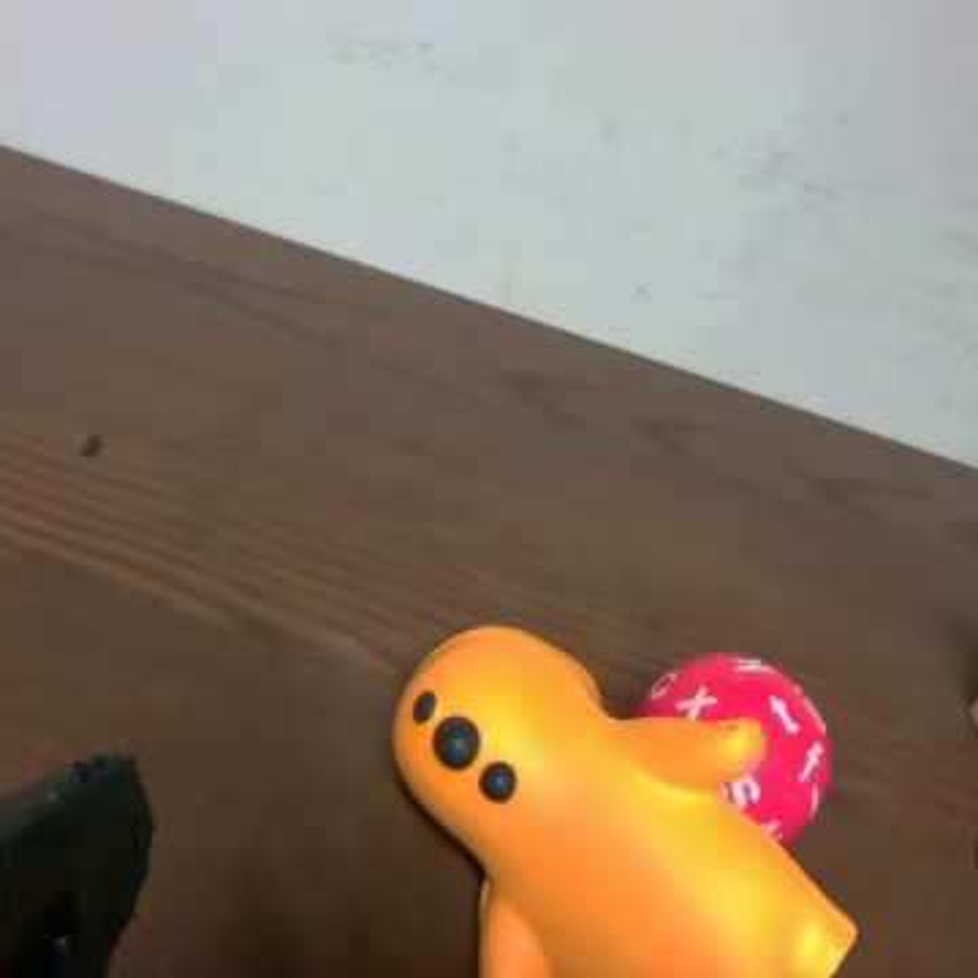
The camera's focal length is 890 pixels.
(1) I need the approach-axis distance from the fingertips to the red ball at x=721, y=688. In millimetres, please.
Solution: Around 150 mm.
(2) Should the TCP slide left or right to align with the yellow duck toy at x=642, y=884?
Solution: Right.
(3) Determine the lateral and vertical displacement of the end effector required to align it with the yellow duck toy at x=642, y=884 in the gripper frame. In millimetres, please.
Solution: 23 mm right, 110 mm down.
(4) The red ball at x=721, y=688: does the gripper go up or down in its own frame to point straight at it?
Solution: Down.
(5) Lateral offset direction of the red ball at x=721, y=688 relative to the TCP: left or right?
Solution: Right.
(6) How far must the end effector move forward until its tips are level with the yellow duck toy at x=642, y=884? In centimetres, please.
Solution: Around 8.1 cm.
